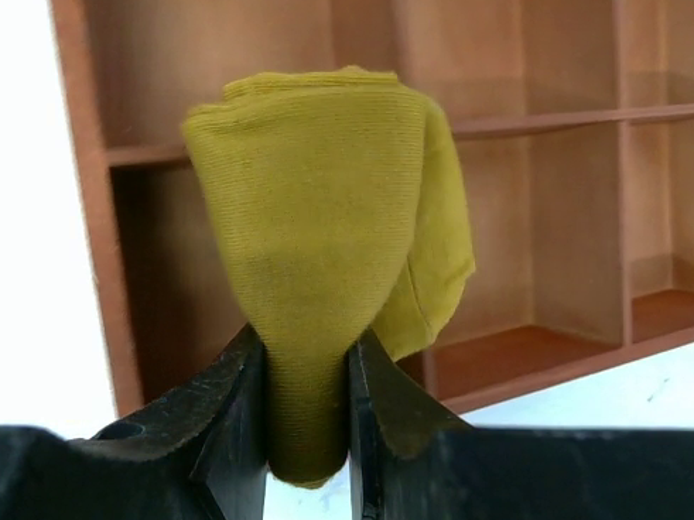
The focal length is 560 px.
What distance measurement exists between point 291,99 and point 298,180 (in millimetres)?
16

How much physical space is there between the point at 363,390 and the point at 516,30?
0.187 m

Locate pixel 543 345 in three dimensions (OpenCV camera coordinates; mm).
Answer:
(75, 33, 215)

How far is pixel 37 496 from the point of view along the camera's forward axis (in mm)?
31

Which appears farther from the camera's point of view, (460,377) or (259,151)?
(460,377)

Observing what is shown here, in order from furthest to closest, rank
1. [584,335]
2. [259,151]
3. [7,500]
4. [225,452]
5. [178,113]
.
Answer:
[584,335] > [178,113] > [259,151] > [225,452] > [7,500]

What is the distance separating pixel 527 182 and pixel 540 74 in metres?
0.043

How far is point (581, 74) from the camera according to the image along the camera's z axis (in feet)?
0.673

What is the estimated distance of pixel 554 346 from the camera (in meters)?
0.214

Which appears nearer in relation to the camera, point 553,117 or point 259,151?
point 259,151

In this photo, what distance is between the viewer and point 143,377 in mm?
173

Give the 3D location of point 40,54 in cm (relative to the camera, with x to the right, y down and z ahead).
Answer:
(-9.0, -6.0, 15.8)

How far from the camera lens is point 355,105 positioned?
0.113m

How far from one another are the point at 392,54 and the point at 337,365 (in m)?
0.099

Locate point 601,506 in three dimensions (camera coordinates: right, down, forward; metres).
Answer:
(0.014, 0.014, 0.031)

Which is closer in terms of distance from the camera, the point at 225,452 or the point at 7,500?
the point at 7,500

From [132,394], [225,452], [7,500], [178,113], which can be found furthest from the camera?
[178,113]

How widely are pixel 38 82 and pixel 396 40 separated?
10.6 centimetres

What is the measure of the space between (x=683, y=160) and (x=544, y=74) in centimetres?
9.5

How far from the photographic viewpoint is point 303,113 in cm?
11.1

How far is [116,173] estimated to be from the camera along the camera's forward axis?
5.88 inches

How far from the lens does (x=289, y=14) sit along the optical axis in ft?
0.611

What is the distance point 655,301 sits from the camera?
25.9 centimetres
